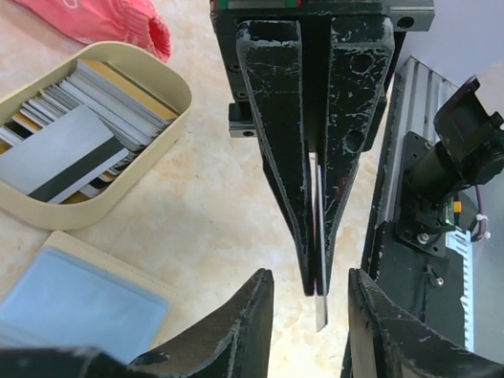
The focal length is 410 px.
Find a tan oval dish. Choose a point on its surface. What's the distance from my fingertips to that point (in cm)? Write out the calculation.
Where the fingertips would meet: pixel (310, 279), depth ≈ 14.9 cm
Tan oval dish: pixel (54, 216), depth ≈ 28.6 cm
Ahead = object depth − fingertip depth = 28.6 − 14.9 = 13.7 cm
Right of the fingertips ≈ -17.9 cm
Down from the fingertips ≈ -2.6 cm
Distance = √(ahead² + right² + down²) = √(13.7² + (-17.9)² + (-2.6)²) = 22.7 cm
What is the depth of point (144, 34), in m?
0.389
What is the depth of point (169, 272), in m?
0.336
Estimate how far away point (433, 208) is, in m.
0.513
